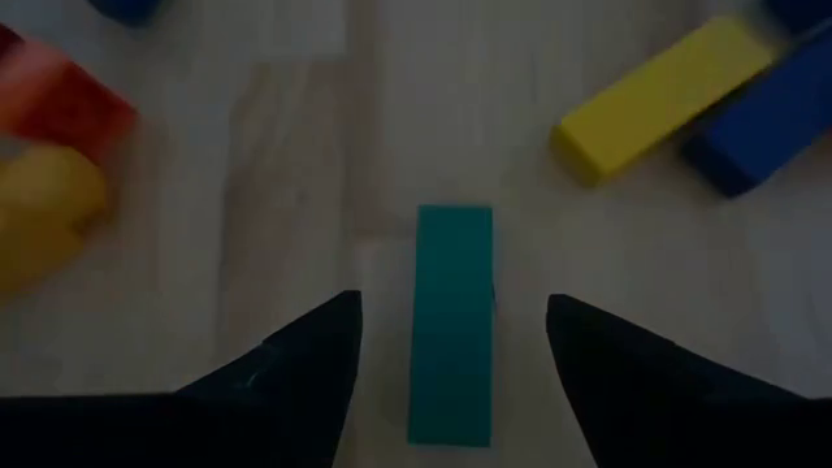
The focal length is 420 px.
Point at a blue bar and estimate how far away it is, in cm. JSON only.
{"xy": [763, 116], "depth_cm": 13.8}
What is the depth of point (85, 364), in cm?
14.6
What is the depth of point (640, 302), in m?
0.139
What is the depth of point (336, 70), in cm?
17.1
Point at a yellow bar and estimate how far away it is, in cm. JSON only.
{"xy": [657, 95], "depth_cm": 14.1}
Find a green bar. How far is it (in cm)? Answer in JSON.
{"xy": [453, 319], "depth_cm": 12.3}
